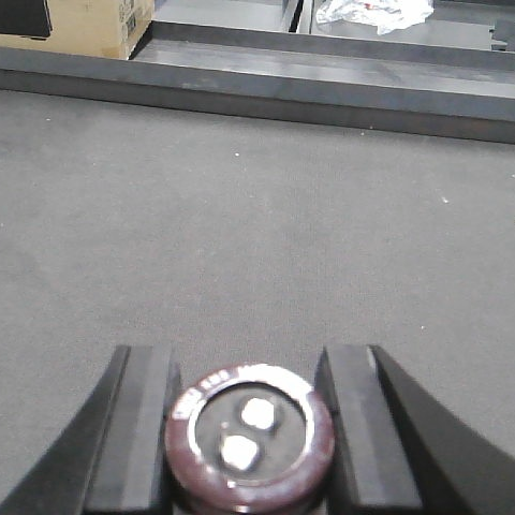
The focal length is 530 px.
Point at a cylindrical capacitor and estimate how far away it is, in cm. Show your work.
Position in the image: (249, 433)
Opposite edges: (165, 439), (333, 439)
Size in the image = 333 - 165 = 168 px
Actual size ≈ 2.7 cm
Depth = focal length * actual size / size in the image = 530 * 2.7 / 168 = 8.5 cm
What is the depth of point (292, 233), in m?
0.685
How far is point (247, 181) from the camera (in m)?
0.762
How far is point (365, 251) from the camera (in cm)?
66.8
